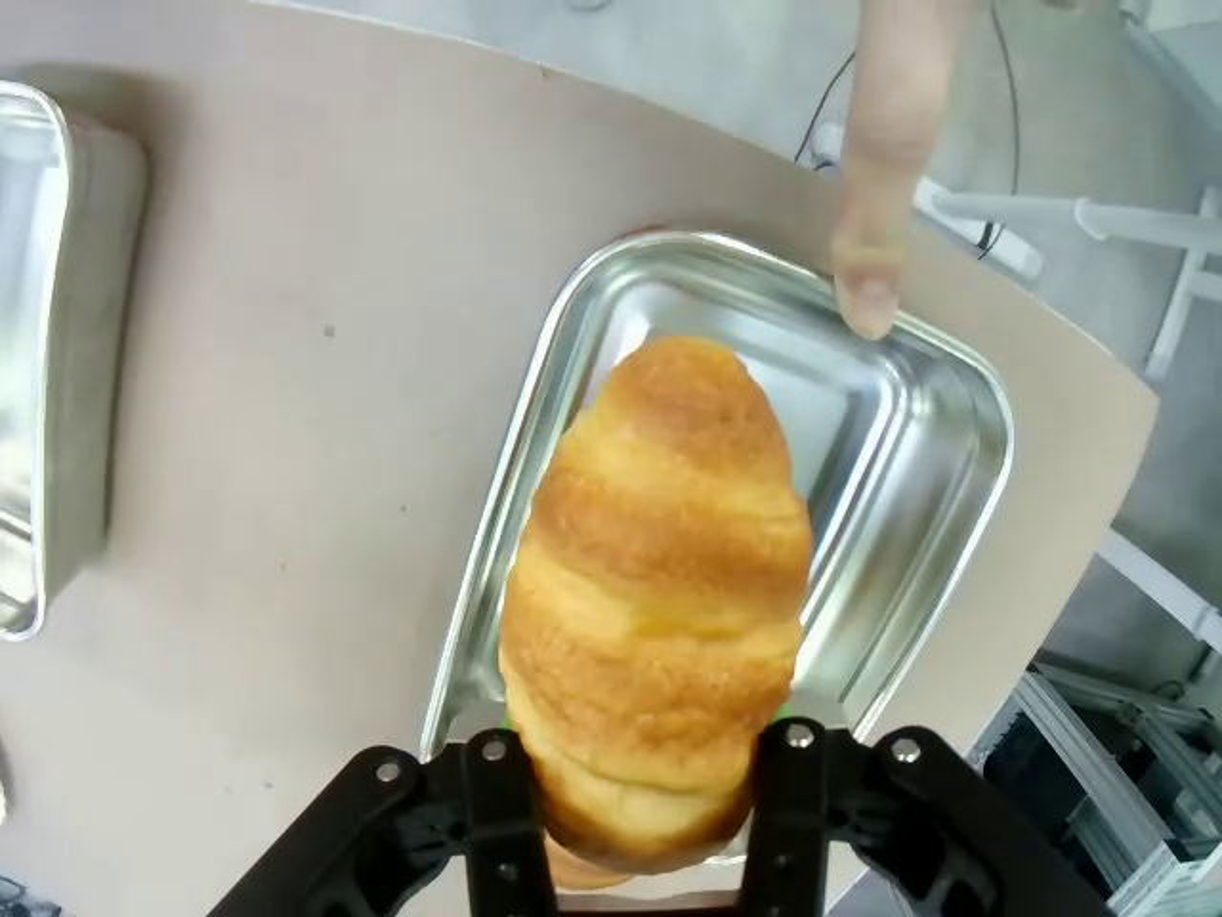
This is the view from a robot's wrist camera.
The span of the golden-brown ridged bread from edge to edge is 0.05 m.
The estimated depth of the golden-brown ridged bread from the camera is 0.09 m.
